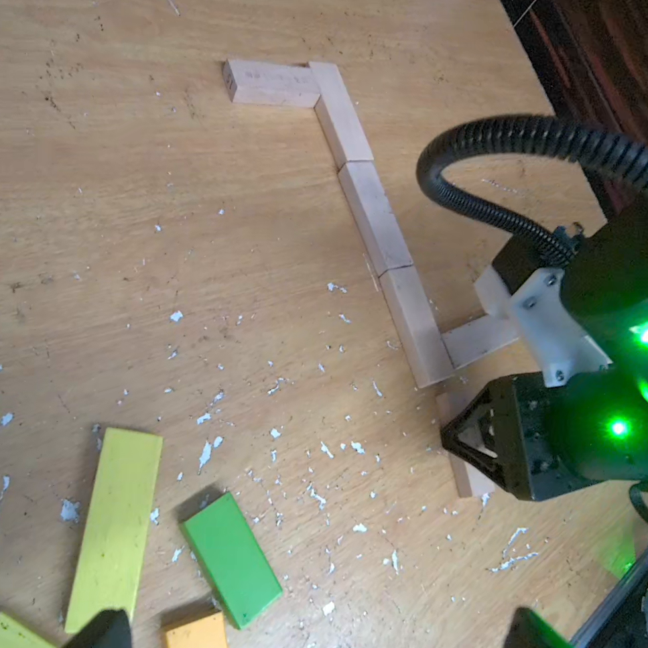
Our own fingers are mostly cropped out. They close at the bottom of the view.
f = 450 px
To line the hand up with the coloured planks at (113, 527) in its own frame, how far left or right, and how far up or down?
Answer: left: 9.4 cm, down: 7.4 cm
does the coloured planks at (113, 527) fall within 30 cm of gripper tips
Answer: yes
